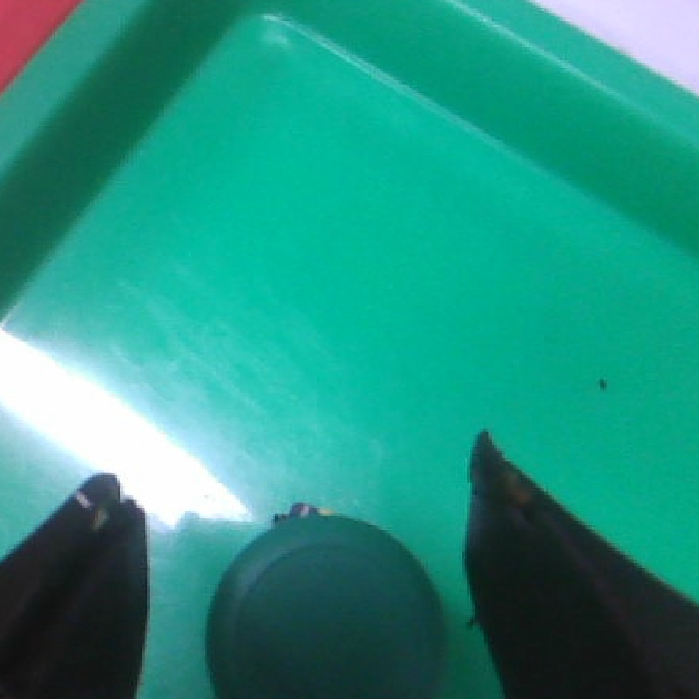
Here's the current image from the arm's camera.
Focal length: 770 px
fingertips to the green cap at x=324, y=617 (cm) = 1.9
